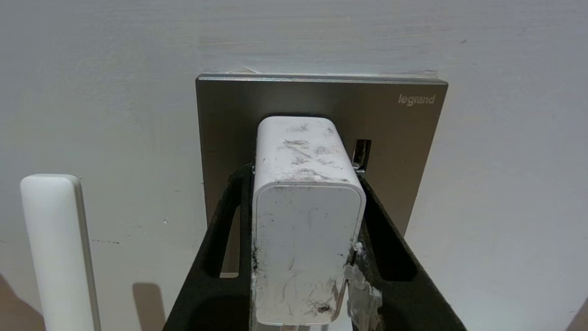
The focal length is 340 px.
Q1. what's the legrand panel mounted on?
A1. a pale wall

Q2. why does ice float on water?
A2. Water expands as it freezes, so ice is less dense than the liquid.

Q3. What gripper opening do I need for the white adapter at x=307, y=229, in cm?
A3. 3.0

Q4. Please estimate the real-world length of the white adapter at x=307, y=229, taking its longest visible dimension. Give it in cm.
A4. 7.1

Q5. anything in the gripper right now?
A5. yes, a scuffed white adapter

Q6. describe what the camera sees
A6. A black gripper has a scuffed white adapter between its fingers, in front of a grey Legrand wall plate, with a white rounded bar off to the left.

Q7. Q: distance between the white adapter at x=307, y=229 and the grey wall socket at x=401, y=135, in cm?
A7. 6.2

